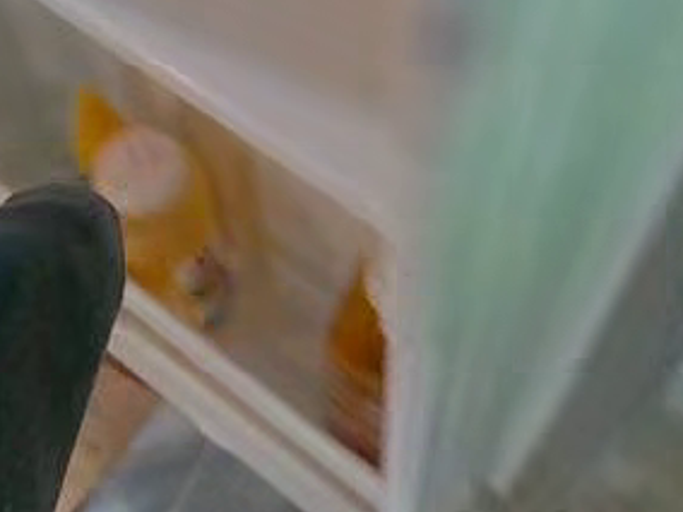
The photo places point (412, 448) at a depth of 341 millimeters.
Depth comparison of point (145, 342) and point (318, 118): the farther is point (145, 342).
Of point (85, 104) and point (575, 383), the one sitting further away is point (85, 104).
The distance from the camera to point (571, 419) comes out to 433 millimeters.
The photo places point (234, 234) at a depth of 492 millimeters.
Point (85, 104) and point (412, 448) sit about 261 millimeters from each other.
